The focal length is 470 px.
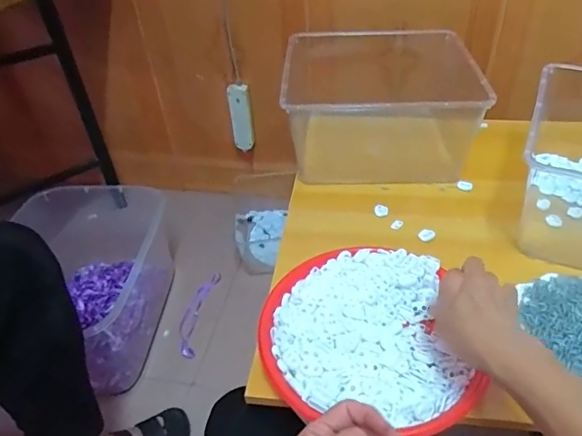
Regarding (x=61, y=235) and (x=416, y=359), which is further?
(x=61, y=235)

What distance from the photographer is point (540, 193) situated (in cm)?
66.8

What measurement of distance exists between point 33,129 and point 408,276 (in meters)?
1.02

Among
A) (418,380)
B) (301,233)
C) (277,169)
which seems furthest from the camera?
(277,169)

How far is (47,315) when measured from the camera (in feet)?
1.96

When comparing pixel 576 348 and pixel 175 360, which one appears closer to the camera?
pixel 576 348

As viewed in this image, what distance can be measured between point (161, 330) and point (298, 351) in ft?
2.33

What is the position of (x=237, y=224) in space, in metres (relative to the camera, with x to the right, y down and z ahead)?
(-0.146, 0.019, 1.312)

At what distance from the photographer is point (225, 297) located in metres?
1.19

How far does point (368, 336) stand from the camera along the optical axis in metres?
0.49

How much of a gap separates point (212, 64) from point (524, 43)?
759 millimetres

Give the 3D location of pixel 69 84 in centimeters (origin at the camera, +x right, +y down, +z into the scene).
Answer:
(-53.7, -32.5, 116.7)

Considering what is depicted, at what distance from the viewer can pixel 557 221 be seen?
62.6cm

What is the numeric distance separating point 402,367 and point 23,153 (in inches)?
42.22

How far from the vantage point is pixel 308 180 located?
2.396 ft

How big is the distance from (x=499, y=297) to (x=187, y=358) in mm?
806

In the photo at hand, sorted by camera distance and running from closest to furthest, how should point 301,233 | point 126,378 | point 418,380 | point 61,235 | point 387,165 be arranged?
point 418,380 < point 301,233 < point 387,165 < point 126,378 < point 61,235

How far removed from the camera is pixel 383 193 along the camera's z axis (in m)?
0.70

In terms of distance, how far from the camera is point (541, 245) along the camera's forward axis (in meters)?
0.60

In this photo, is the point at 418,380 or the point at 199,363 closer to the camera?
the point at 418,380

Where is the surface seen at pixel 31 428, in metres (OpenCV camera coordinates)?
(-0.365, 0.297, 0.674)

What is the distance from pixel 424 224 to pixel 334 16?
636 millimetres

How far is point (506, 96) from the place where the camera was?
1080 millimetres
